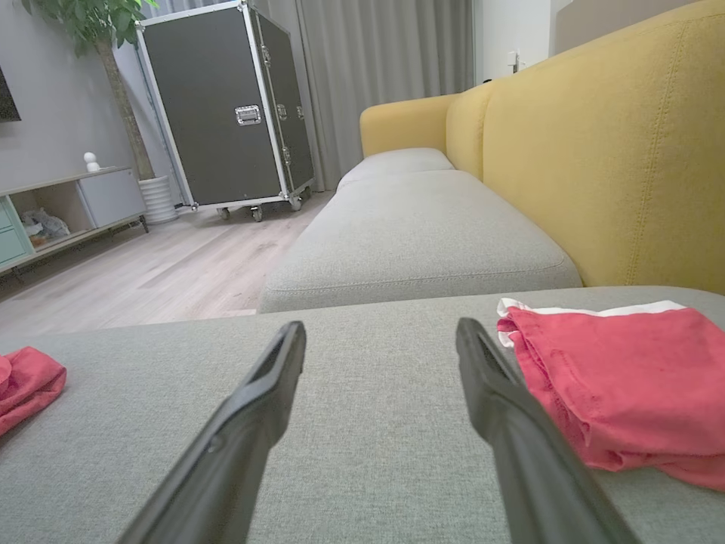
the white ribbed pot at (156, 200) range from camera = 3.05 metres
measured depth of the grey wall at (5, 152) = 2.22 metres
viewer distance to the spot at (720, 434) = 0.17 metres
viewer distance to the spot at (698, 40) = 0.43 metres
